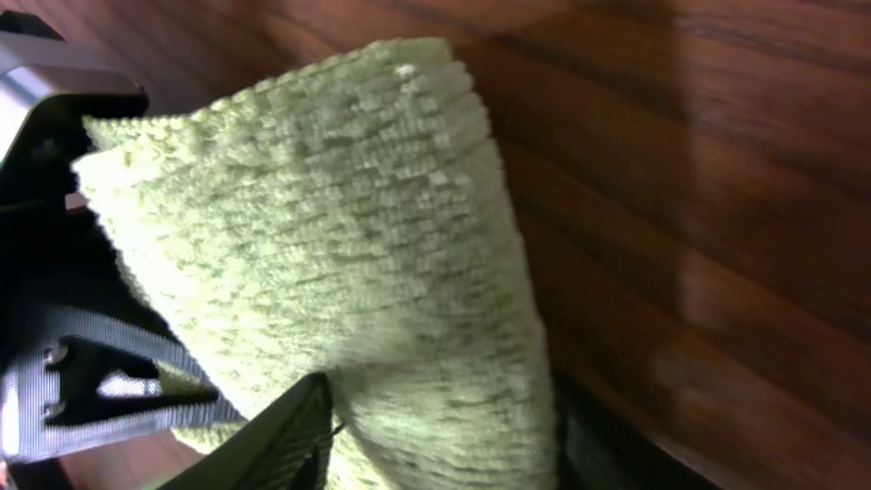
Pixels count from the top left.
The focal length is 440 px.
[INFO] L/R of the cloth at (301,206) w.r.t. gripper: Left
